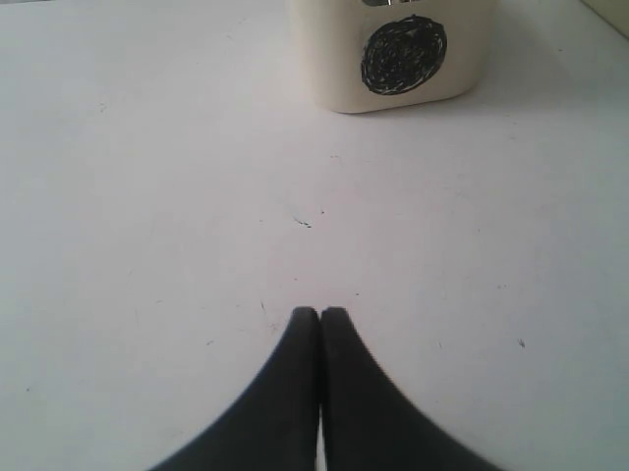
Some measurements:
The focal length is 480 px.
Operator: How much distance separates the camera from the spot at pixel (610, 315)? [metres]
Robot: 0.250 m.
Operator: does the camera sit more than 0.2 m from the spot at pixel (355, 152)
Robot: Yep.
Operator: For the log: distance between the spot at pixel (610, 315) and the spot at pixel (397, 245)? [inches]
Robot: 4.5 in.
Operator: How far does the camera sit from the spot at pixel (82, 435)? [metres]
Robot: 0.223 m.
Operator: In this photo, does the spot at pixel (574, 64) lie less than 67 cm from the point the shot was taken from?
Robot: Yep.
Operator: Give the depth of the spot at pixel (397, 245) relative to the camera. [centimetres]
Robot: 29.6 cm.
